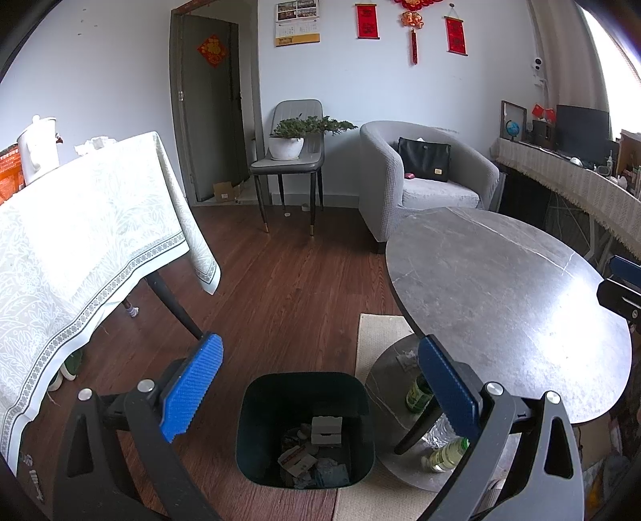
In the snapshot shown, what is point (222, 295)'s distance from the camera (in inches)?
40.72

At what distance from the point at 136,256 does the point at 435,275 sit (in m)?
0.520

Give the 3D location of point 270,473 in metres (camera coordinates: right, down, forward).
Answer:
(-0.109, 0.472, 0.402)

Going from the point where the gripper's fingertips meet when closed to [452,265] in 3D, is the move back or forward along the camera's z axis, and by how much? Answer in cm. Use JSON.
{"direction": "forward", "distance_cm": 15.9}

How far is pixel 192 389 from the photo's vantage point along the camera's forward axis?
0.080 meters

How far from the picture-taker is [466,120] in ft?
4.090

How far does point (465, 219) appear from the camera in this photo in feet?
1.343

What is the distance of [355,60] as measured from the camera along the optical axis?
3.903 ft

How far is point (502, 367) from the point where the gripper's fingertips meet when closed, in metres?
0.174

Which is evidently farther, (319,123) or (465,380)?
(319,123)

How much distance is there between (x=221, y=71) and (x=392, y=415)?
2.917 metres

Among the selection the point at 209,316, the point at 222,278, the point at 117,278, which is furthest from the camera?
the point at 222,278

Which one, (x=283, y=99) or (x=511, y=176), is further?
(x=283, y=99)

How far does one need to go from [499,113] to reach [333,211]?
1.495 m

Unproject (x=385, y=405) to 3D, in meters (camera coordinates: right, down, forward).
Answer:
(0.155, 0.325, 0.491)

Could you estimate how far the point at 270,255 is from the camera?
1.300 meters

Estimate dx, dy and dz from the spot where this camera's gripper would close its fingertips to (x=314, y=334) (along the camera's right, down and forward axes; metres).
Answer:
(-0.013, 0.208, 0.721)

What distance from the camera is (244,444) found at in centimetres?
32.8

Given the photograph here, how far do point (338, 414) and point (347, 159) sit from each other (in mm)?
1570

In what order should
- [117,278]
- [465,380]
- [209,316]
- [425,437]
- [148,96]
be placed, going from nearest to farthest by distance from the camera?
[465,380]
[117,278]
[425,437]
[209,316]
[148,96]

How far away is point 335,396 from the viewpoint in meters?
0.464

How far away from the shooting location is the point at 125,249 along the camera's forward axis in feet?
1.199

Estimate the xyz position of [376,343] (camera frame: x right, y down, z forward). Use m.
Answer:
(0.200, 0.267, 0.800)

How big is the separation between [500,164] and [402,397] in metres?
1.661

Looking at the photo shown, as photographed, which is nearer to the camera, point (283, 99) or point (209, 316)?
point (209, 316)

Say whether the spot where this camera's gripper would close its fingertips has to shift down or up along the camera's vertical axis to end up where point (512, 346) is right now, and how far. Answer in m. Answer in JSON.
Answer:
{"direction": "down", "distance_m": 0.044}

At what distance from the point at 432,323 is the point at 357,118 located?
1.607 m
